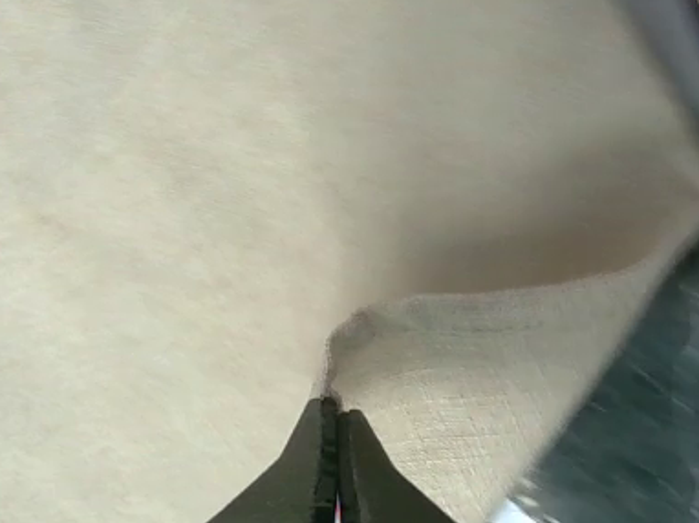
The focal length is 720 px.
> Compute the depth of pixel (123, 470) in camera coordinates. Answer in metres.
That's 0.254 metres.
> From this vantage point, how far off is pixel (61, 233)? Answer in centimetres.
It's 20.7 centimetres away.
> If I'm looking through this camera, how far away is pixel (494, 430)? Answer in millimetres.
The depth is 162 millimetres.
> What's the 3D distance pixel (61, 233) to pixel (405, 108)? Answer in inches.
Roughly 4.5 inches in a straight line.
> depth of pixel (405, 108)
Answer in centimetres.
Pixel (405, 108) sits about 14.7 centimetres away.
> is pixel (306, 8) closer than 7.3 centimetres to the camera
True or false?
false
